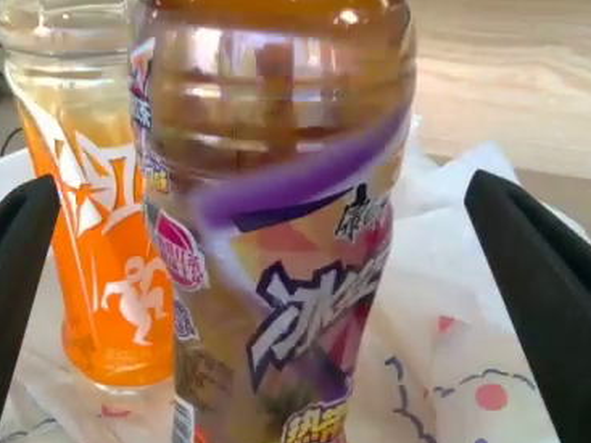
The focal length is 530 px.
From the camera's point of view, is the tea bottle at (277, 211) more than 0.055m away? Yes.
